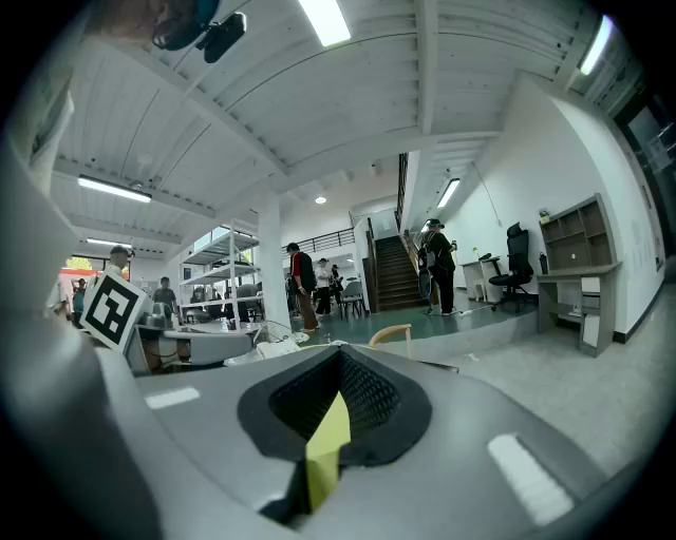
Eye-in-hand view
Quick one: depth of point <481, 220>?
2.36 meters
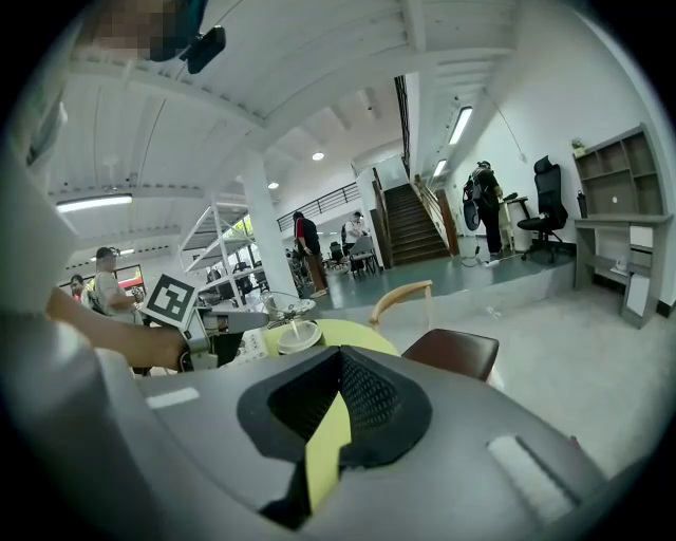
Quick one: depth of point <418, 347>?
0.61 meters
